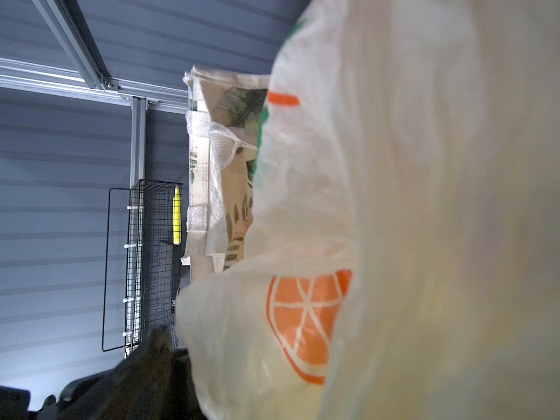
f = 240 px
the point at (109,327) z-depth (inches) ... 22.4
closer to camera (the point at (381,356) vs the point at (81,207)) ... point at (381,356)
the point at (169,68) depth (inches) ... 21.3
distance camera to the point at (51,32) (inches) ... 16.6
